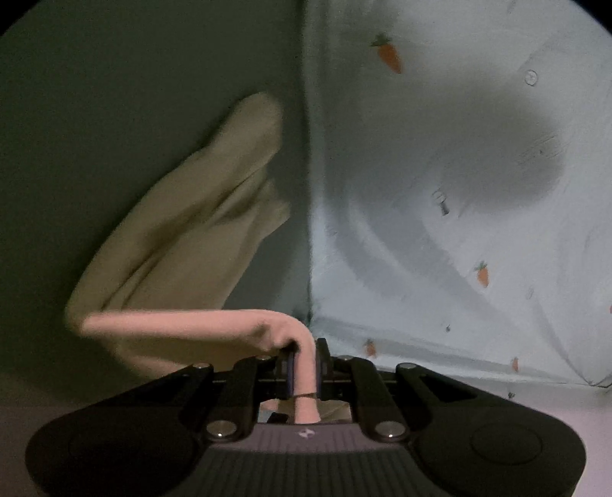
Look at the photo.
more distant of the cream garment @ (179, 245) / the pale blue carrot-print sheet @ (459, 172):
pale blue carrot-print sheet
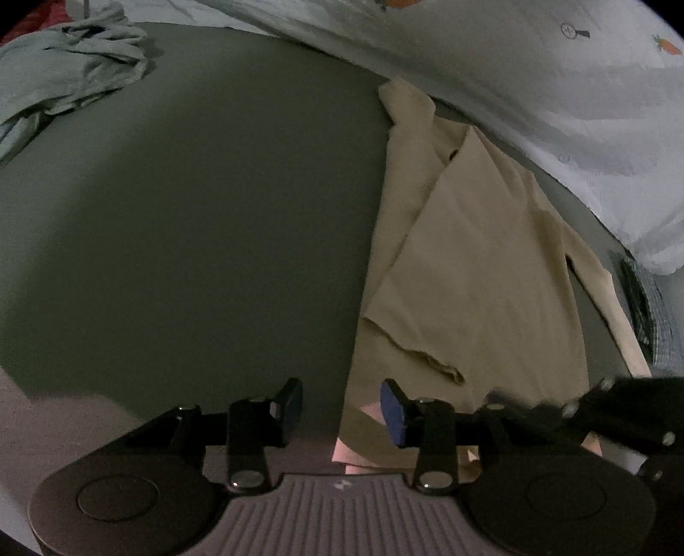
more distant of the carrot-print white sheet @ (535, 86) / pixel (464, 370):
carrot-print white sheet @ (535, 86)
